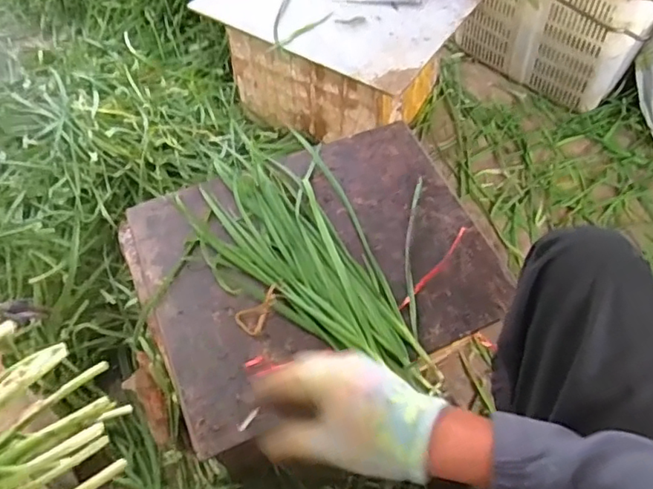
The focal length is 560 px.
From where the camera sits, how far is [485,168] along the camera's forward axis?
117.1 centimetres

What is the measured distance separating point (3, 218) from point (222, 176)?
435 millimetres

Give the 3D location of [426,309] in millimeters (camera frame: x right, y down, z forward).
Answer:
(132, 82, 721)

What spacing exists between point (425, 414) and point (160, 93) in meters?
1.065

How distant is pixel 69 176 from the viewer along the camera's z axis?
1.067 meters

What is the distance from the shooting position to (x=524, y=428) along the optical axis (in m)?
0.396

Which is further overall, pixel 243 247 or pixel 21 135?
pixel 21 135

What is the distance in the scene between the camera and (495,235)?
109.6 centimetres

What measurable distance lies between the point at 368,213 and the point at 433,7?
460mm

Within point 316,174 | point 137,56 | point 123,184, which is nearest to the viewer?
point 316,174

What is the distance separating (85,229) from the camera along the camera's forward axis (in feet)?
3.368

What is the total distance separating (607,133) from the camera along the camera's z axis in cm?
116.6

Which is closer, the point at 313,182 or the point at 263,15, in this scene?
the point at 313,182

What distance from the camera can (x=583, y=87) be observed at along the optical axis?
1150 millimetres

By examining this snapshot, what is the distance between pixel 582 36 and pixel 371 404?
0.950 metres

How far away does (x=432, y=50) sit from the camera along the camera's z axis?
94.2cm

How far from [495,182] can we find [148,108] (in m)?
0.756

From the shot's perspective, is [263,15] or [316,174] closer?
[316,174]

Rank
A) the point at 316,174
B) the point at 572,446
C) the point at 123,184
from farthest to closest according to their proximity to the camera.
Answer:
1. the point at 123,184
2. the point at 316,174
3. the point at 572,446

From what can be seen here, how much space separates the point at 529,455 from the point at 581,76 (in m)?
0.985

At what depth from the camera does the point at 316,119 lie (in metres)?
1.144

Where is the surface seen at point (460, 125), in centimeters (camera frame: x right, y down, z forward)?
(30.9, -27.4, 124.3)

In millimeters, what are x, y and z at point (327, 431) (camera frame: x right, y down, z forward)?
(2, 135, 421)
